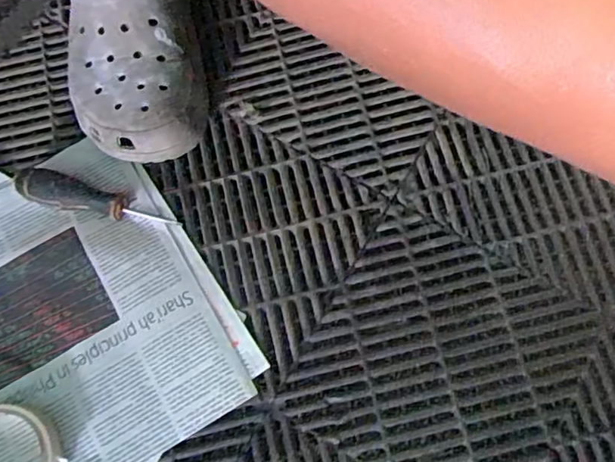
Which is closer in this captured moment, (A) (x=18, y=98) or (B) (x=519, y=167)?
(B) (x=519, y=167)

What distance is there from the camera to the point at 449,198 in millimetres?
506

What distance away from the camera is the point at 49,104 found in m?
0.559

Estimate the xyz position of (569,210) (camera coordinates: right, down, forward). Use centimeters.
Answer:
(22.7, -1.7, 49.6)

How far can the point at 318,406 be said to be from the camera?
1.513 feet

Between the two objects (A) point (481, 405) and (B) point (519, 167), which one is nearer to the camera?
(A) point (481, 405)

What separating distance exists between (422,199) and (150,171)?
0.249 metres

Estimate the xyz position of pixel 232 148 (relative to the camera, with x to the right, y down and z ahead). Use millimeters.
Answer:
(-69, -76, 538)

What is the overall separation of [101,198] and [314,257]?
0.626 feet

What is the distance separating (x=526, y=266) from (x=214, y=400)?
0.280 m

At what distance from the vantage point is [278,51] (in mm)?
559

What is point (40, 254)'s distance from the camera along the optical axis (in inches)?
19.99

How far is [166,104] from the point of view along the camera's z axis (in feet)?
1.635

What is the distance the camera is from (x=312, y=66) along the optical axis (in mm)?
559

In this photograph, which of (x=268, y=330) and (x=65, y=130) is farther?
(x=65, y=130)

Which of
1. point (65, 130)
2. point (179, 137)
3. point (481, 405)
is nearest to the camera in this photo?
point (481, 405)

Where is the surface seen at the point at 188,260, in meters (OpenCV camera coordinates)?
(-0.101, 0.026, 0.498)

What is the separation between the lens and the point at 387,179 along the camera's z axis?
0.513 m

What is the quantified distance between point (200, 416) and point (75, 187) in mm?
218

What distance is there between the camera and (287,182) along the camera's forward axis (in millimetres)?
523

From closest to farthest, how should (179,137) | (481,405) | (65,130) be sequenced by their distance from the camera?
1. (481,405)
2. (179,137)
3. (65,130)

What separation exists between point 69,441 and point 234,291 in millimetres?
172

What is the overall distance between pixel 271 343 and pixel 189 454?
0.105 m
